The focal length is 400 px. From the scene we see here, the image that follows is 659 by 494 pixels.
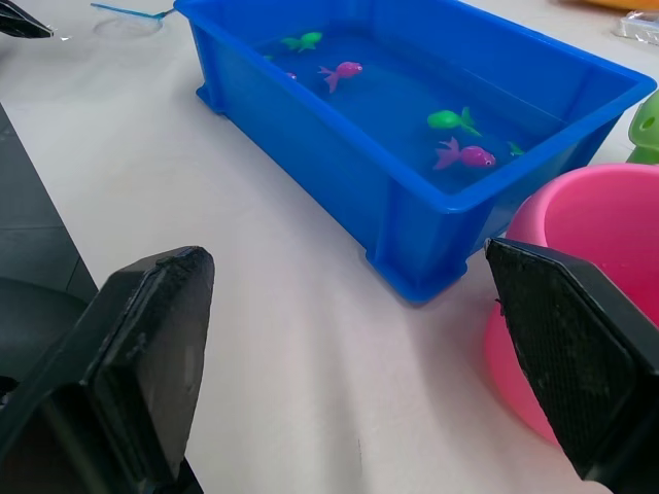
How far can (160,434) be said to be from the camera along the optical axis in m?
0.062

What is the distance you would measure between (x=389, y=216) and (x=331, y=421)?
0.099 metres

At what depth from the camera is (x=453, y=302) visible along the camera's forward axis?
21.6 cm

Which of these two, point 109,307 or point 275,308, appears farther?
point 275,308

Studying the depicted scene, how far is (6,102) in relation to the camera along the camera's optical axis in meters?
0.355

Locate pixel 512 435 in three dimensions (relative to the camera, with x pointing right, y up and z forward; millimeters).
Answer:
(77, -81, 167)

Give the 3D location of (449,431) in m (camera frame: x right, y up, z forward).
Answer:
(0.051, -0.080, 0.170)

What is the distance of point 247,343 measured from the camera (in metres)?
0.201

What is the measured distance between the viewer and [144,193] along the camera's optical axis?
276 mm

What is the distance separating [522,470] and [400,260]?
0.107 metres

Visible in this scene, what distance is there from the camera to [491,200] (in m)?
0.185

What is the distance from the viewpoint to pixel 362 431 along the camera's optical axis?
0.172 m

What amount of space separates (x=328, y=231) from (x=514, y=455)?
5.91 inches

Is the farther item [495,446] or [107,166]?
[107,166]

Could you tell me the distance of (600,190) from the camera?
0.538 ft

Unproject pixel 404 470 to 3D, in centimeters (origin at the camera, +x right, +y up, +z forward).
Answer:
(3.0, -9.2, 16.2)

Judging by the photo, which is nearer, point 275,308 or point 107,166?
point 275,308

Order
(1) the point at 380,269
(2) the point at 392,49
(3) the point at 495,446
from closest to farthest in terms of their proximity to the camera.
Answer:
1. (3) the point at 495,446
2. (1) the point at 380,269
3. (2) the point at 392,49

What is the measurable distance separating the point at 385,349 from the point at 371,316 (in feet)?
0.064

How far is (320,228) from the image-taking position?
0.828ft

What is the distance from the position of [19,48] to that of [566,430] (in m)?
0.565

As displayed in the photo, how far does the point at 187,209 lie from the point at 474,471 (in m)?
0.217

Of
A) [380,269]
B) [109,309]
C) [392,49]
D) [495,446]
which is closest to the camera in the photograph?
[109,309]
